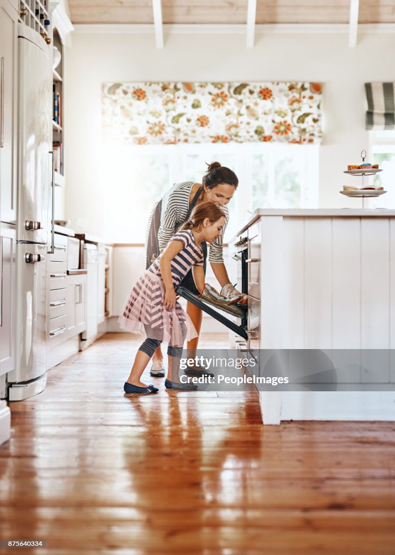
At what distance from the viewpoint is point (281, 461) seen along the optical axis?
1533 mm

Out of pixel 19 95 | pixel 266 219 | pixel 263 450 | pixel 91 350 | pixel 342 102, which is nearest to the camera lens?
pixel 263 450

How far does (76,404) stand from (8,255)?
68cm

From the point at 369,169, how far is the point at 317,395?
111cm

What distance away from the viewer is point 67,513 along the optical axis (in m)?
1.18

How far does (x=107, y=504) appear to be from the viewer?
1.23 metres

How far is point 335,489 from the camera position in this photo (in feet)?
4.37

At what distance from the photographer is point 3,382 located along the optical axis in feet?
7.45

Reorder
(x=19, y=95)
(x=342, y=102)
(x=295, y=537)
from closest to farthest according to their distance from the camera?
(x=295, y=537) → (x=19, y=95) → (x=342, y=102)

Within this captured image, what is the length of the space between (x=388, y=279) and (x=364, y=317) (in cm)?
17

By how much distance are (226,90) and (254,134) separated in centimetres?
49

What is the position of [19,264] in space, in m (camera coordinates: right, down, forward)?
(-0.77, -0.06, 2.29)

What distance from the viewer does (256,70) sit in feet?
16.5

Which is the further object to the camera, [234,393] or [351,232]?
[234,393]

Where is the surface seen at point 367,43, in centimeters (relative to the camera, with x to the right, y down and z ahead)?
(161, -223, 502)

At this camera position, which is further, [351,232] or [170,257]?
[170,257]

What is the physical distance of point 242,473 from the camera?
1.43 meters

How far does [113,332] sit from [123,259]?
2.34 ft

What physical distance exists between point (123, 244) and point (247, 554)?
405 cm

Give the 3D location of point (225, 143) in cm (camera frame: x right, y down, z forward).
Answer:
(27, -129, 507)

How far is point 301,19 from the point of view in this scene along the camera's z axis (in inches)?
197

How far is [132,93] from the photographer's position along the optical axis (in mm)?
4988

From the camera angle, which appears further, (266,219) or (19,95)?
(19,95)
